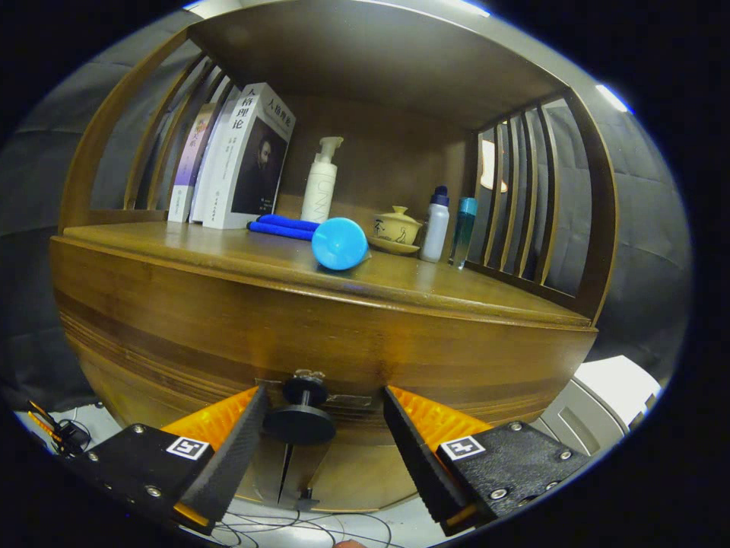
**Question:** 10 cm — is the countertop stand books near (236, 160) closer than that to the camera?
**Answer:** no

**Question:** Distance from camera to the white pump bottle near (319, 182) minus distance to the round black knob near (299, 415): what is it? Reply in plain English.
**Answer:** 25.4 cm.

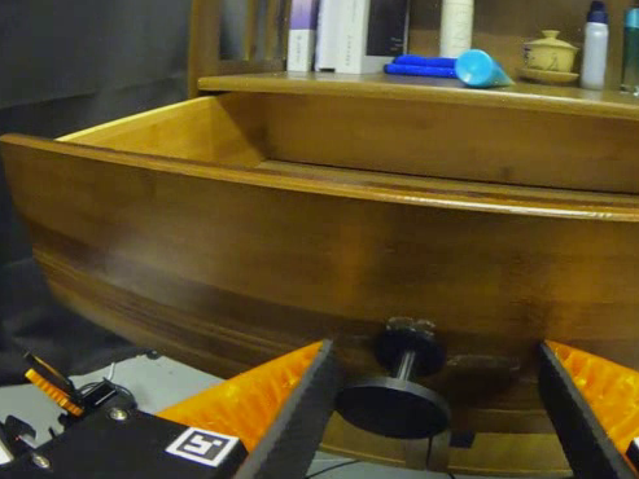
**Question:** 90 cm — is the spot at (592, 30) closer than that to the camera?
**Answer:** yes

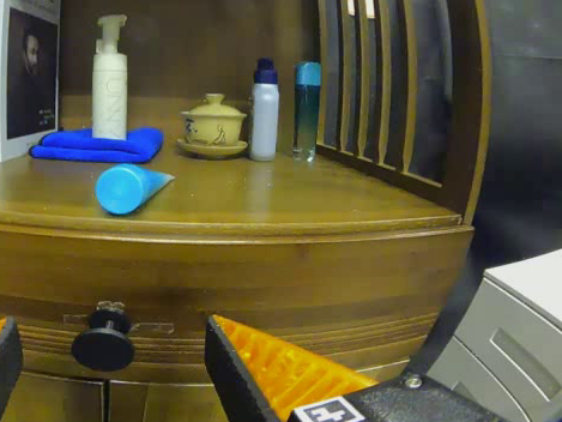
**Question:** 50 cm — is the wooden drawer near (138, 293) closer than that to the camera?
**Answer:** yes

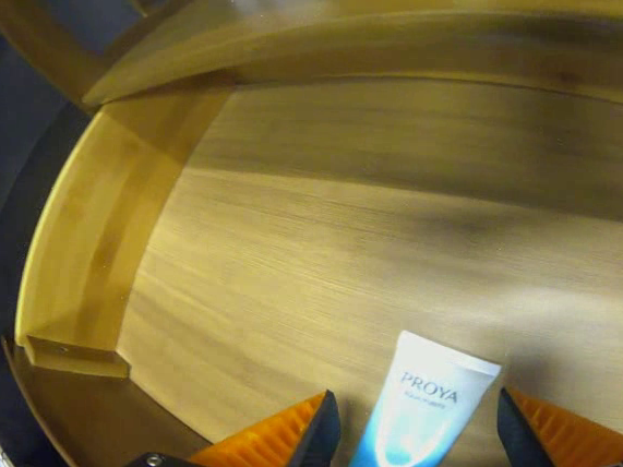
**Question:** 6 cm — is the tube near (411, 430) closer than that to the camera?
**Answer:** no

